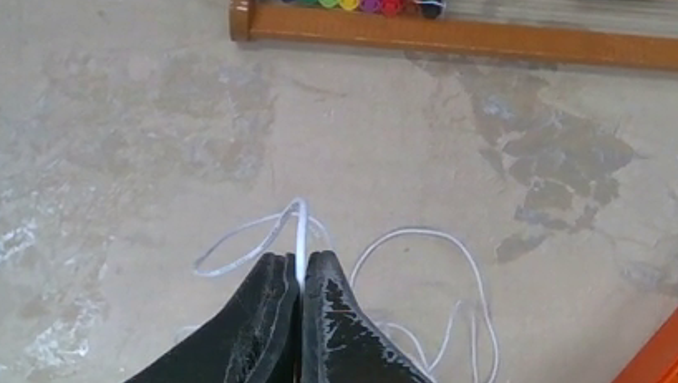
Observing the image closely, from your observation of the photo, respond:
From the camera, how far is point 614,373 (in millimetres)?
402

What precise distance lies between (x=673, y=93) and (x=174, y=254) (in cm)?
33.2

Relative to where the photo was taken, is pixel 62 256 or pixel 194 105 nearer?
pixel 62 256

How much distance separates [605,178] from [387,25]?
0.164 m

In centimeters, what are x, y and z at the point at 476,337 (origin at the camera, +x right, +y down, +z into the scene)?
(7.7, 8.1, 40.4)

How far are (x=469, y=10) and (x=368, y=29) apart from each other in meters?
0.078

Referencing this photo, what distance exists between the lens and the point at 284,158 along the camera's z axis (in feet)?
1.402

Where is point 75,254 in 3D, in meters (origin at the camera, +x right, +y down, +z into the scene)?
(-0.148, 0.035, 0.401)

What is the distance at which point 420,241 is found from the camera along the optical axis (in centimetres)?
41.8

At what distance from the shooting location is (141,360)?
1.271 ft

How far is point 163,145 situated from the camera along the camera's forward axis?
0.425 m

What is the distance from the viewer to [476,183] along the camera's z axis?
431 mm

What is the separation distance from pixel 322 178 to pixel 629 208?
187 mm

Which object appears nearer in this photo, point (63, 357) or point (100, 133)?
point (63, 357)

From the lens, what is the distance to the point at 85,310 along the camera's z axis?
1.288 feet

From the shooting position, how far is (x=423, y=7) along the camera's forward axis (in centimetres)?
42.8

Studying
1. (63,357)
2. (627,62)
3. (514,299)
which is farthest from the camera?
(627,62)

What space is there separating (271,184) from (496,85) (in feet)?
0.517

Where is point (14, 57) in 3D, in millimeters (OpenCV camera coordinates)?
(-201, -83, 435)

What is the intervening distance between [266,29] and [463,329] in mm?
210

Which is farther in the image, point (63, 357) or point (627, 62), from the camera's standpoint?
point (627, 62)

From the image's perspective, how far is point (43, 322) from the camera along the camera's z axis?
38.9 centimetres

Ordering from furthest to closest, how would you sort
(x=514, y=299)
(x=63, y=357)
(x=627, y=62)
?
(x=627, y=62) → (x=514, y=299) → (x=63, y=357)
